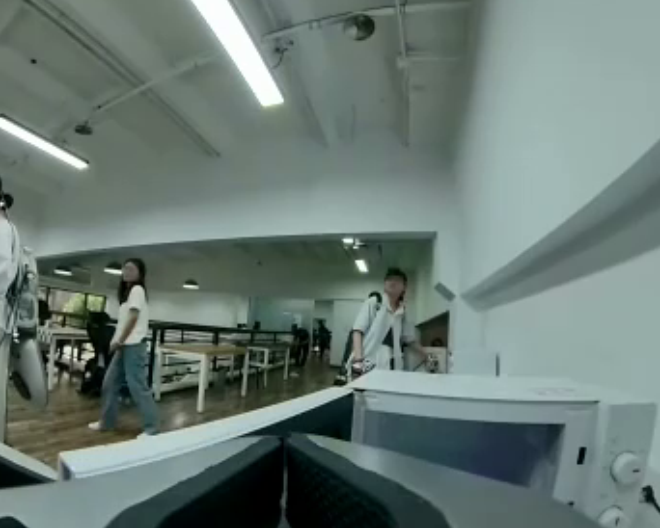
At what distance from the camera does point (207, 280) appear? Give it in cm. 484.1 cm
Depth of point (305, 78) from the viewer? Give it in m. 2.317 m
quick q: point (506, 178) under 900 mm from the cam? no
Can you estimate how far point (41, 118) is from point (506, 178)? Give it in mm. 5186 mm
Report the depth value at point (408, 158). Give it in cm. 305.0 cm
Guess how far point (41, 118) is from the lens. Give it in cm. 266.8 cm
